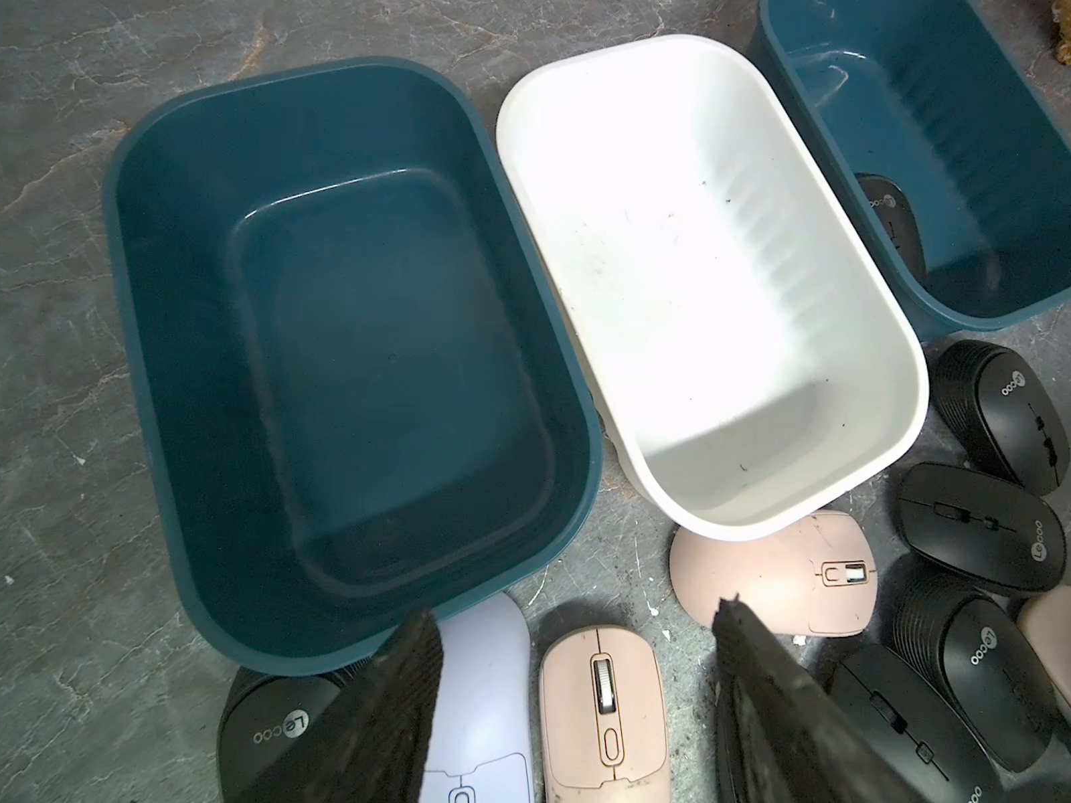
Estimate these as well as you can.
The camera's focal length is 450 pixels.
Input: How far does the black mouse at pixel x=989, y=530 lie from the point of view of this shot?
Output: about 25.2 centimetres
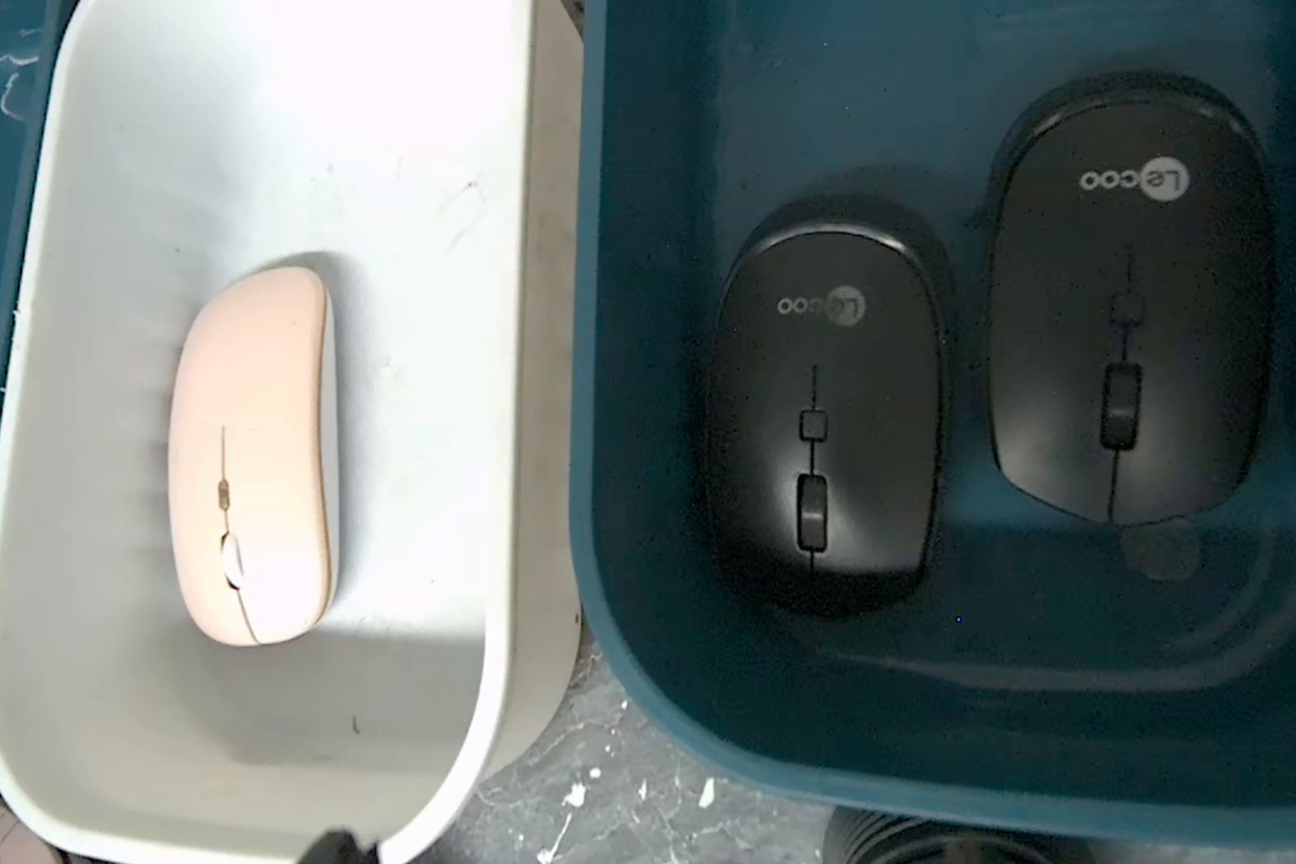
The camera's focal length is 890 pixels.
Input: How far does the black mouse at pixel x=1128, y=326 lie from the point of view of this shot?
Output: about 18.7 centimetres
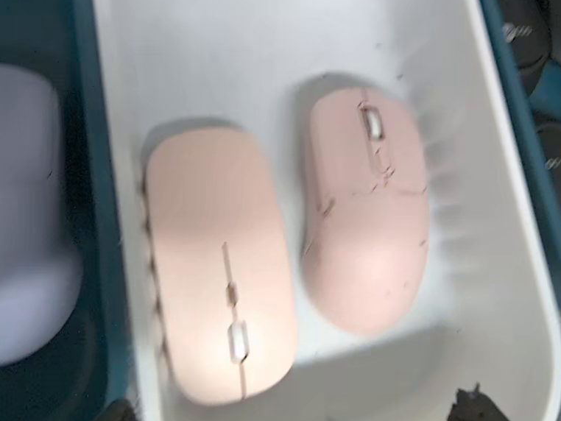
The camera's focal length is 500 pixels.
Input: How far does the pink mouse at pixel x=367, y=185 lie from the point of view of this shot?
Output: about 21.9 centimetres
